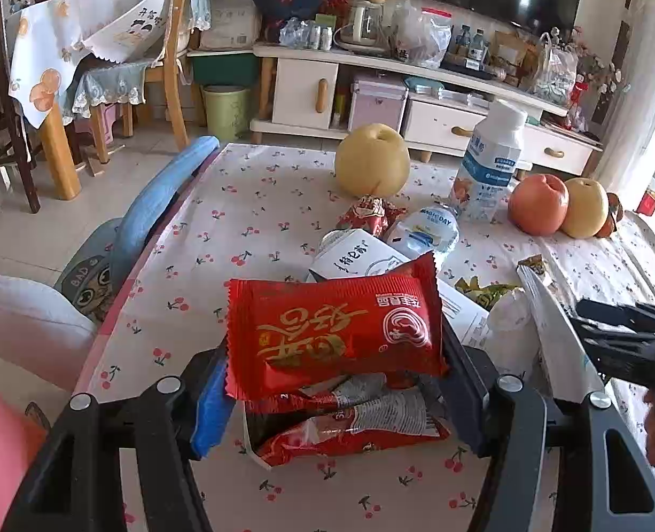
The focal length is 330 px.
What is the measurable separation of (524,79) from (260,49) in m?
1.225

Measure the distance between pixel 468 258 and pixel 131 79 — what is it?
1.271 m

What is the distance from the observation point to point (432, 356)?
92 millimetres

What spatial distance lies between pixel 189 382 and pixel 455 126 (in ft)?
4.716

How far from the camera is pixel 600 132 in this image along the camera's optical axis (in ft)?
4.166

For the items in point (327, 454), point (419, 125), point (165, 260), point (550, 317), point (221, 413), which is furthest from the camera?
point (419, 125)

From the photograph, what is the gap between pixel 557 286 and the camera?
0.911 feet

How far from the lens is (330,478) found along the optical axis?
15.3cm

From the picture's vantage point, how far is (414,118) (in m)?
1.217

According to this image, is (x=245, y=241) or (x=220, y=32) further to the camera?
(x=220, y=32)

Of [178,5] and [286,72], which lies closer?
[178,5]

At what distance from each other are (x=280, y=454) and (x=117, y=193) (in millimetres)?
1244

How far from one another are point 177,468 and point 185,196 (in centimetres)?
31.4

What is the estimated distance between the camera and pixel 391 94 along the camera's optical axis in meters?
1.141

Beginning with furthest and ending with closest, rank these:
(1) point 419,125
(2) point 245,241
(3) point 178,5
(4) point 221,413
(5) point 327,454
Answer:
(1) point 419,125
(3) point 178,5
(2) point 245,241
(5) point 327,454
(4) point 221,413

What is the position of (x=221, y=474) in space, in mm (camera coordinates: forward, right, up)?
(147, -59, -116)

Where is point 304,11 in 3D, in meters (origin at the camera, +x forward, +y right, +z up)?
(1.022, -0.105, 1.015)

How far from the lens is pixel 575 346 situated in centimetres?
10.9

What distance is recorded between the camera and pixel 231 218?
0.299 metres

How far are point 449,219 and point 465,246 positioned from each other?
34 millimetres

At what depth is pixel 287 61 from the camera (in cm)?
107.4

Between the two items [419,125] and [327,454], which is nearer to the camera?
[327,454]

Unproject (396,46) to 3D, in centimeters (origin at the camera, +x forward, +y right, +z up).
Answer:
(106.8, 27.0, 86.9)
